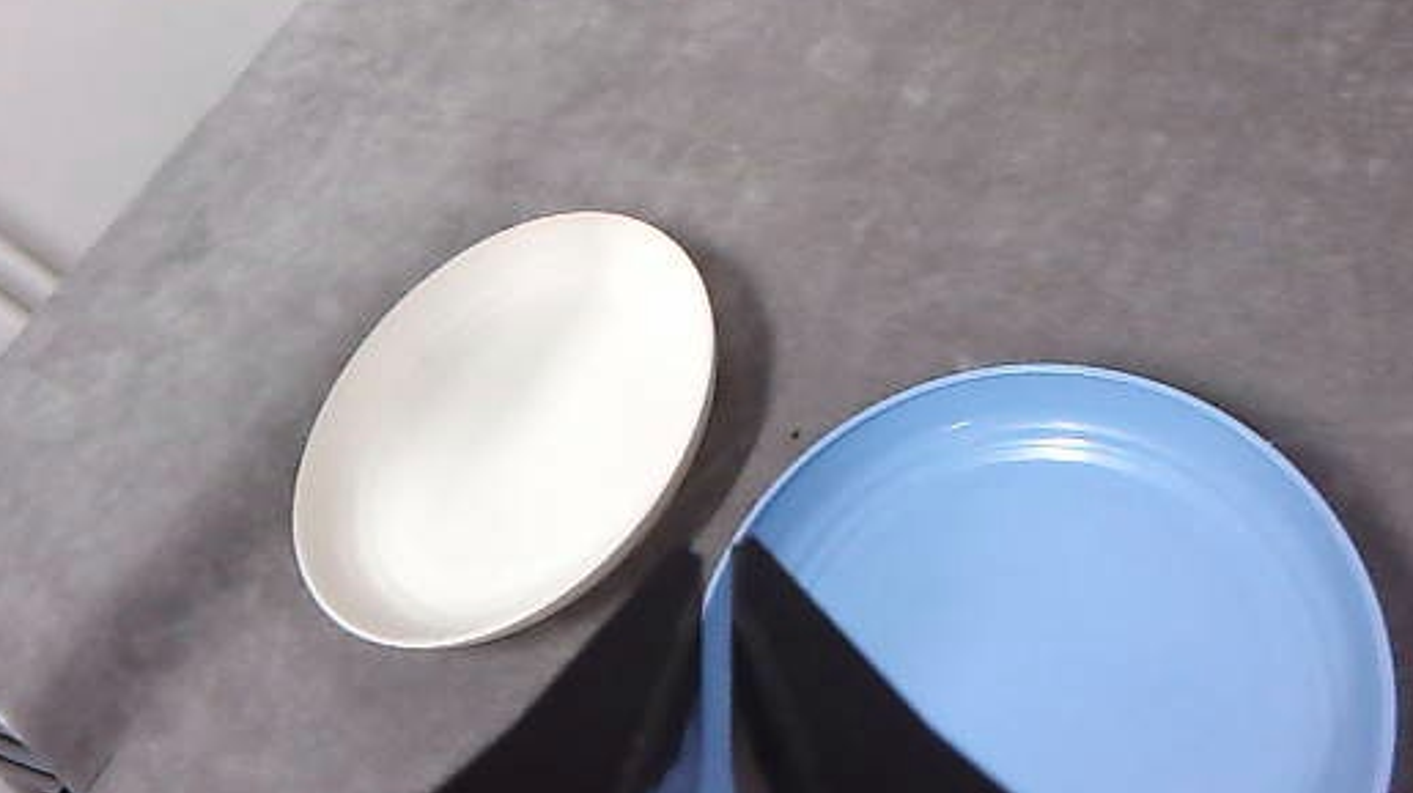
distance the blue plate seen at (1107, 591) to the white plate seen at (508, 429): 25.5 centimeters.
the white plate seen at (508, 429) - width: 19.4 centimeters.
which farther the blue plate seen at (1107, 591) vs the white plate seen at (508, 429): The white plate.
